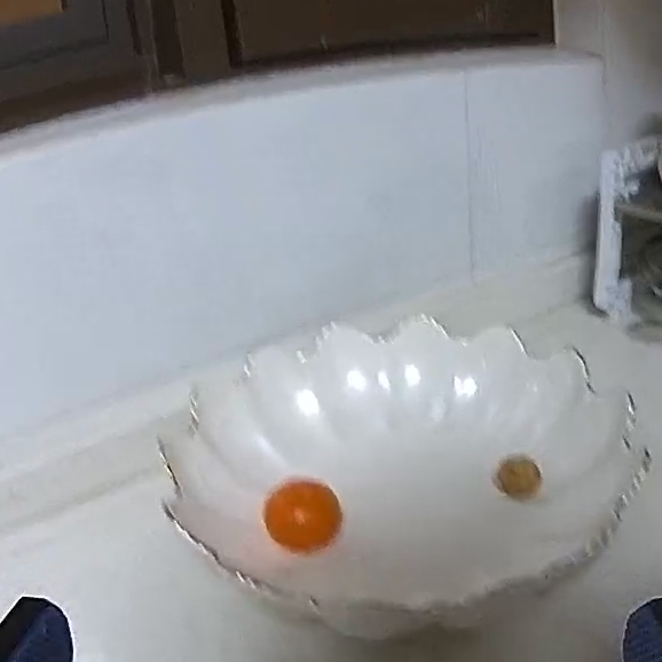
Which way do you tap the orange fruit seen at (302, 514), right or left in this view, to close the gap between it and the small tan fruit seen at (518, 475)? Right.
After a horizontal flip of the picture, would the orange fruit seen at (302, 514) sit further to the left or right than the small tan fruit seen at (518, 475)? Right.
